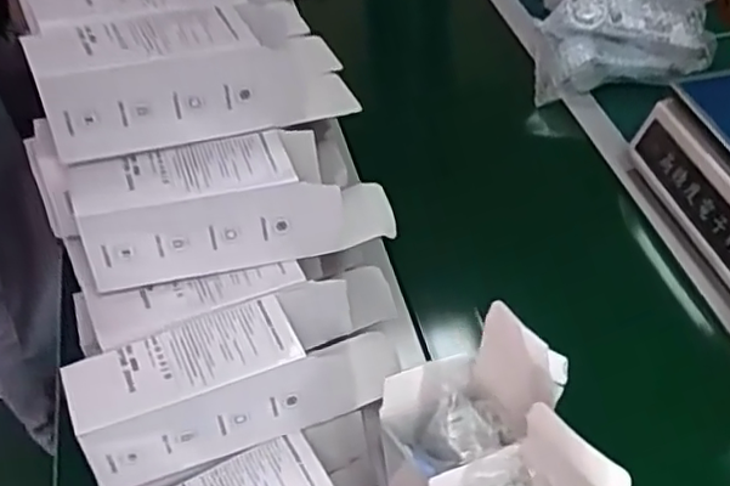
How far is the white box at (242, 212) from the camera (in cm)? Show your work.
Endpoints: (81, 241), (380, 186)
True size: about 24.9 cm
Size in the image = sqrt((380 - 81)^2 + (241 - 186)^2) = 304 px
Focal length: about 750 px
Depth = focal length * true size / size in the image = 750 * 24.9 / 304 = 61.4 cm
